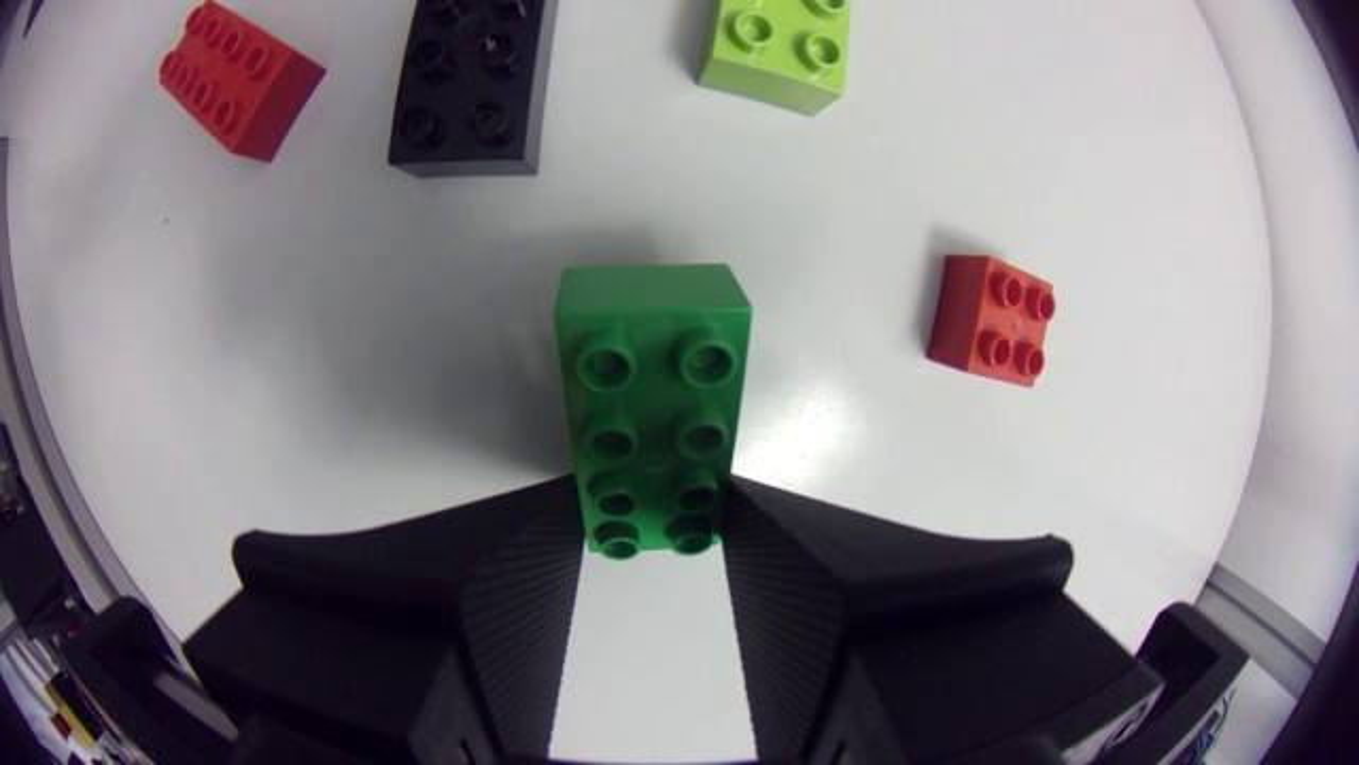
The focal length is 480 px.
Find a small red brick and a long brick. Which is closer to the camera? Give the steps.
Small red brick: pixel (992, 319), depth ≈ 10.6 cm
Long brick: pixel (652, 404), depth ≈ 8.2 cm
Depths: 8.2 < 10.6
Closer: long brick
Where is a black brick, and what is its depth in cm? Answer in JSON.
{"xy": [472, 79], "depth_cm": 8.3}
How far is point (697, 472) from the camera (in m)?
0.093
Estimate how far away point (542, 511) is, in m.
0.074
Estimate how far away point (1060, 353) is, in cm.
13.2
